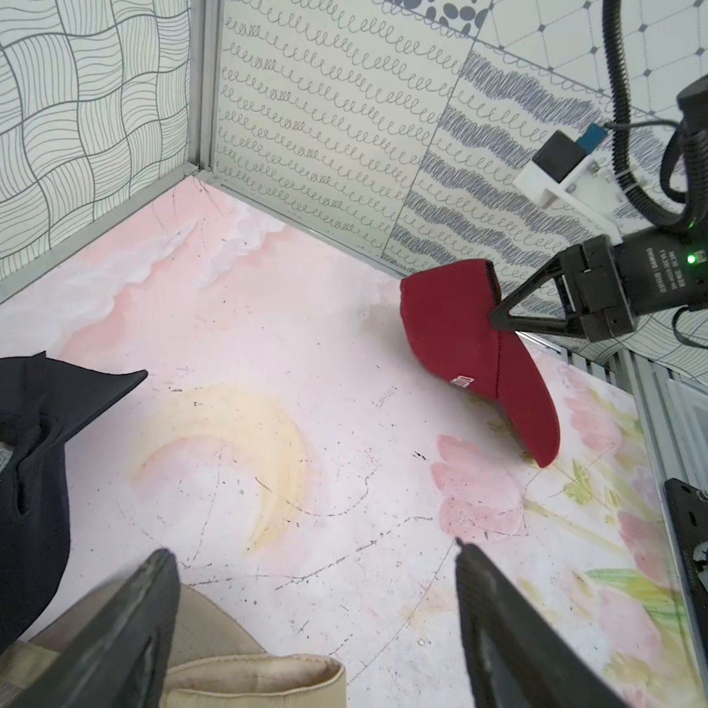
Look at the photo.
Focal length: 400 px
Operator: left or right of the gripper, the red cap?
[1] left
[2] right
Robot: [2] right
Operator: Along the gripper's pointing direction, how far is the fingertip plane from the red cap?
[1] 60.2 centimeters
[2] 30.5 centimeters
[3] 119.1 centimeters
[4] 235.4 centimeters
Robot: [2] 30.5 centimeters
